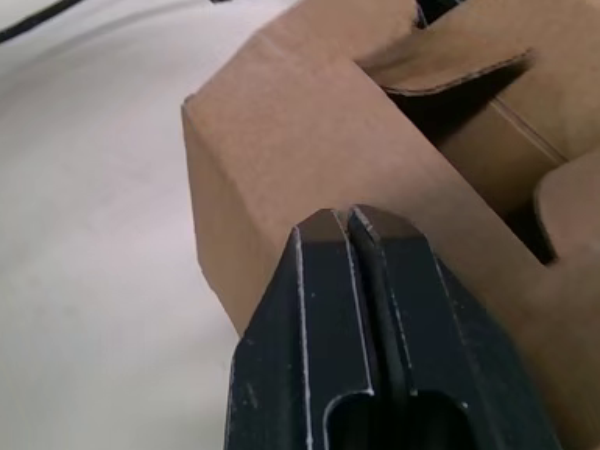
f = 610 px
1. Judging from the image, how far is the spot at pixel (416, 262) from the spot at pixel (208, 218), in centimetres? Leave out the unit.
7.0
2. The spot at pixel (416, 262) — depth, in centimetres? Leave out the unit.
7.5
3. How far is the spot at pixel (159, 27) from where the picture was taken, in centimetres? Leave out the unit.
25.2
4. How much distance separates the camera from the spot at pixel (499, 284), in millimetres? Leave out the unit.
91
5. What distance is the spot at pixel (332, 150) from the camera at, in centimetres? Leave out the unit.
11.3
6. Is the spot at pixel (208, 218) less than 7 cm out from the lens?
Nope
